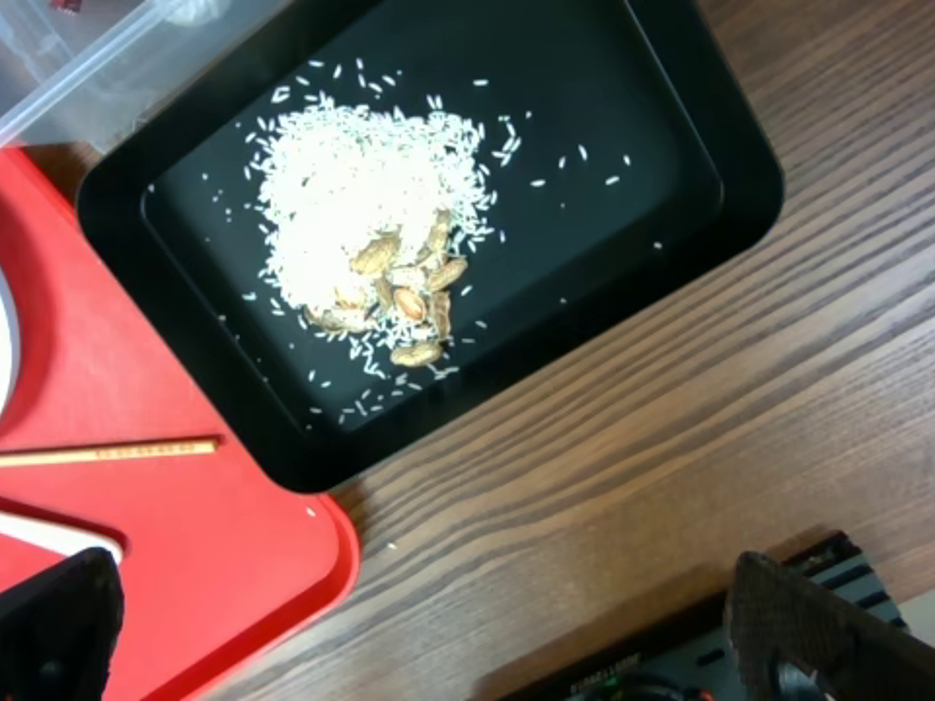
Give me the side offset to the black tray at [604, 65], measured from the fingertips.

8.0 centimeters right

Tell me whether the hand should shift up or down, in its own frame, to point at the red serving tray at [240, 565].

down

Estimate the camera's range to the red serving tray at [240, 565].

37.9 centimeters

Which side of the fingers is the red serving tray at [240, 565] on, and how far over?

11.1 centimeters left

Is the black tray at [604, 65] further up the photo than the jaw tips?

yes

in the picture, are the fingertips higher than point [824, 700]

yes

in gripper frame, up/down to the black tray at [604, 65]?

7.0 centimeters up

